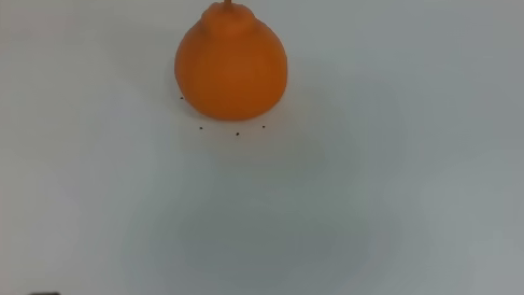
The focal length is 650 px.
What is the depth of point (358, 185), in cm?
45.0
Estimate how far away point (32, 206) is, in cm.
43.2
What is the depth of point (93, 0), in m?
0.580
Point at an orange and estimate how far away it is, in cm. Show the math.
Pixel: (231, 57)
Endpoints: (194, 24), (274, 104)
Size in pixels = √((274 - 194)² + (104 - 24)²) = 113 px
Real size ≈ 8.1 cm
Depth = focal length × real size / size in pixels = 650 × 8.1 / 113 = 46.6 cm
